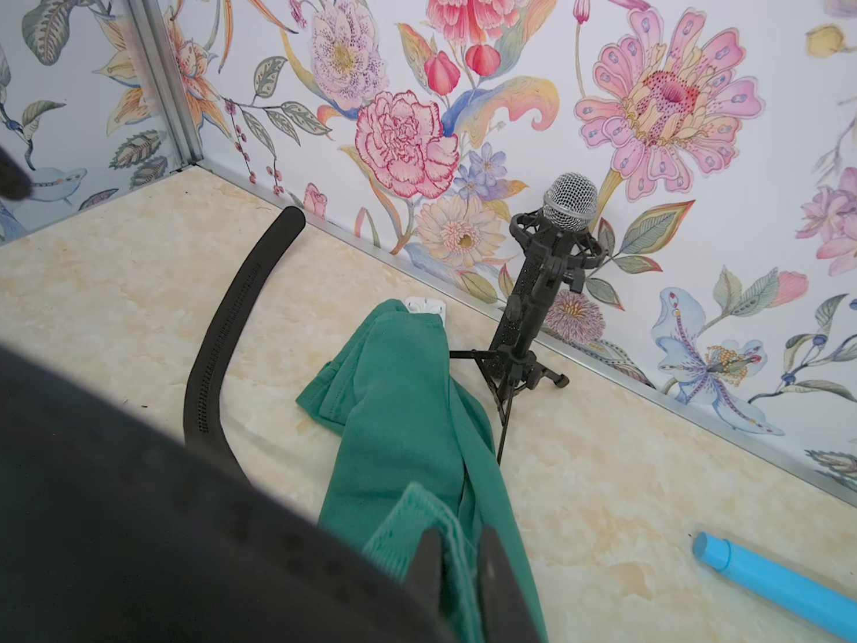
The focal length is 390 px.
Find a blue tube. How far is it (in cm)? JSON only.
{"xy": [848, 607], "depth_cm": 34.9}
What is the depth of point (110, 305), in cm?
46.0
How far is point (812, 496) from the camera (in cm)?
45.4
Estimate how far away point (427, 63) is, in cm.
43.7
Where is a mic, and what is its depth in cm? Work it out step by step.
Location: (570, 201)
Edge pixels: (494, 400), (593, 184)
Span in pixels = √((593 - 494)² + (400 - 184)²) = 238 px
Real span ≈ 23.0 cm
Distance = focal length · real span / span in pixels = 390 · 23.0 / 238 = 37.7 cm
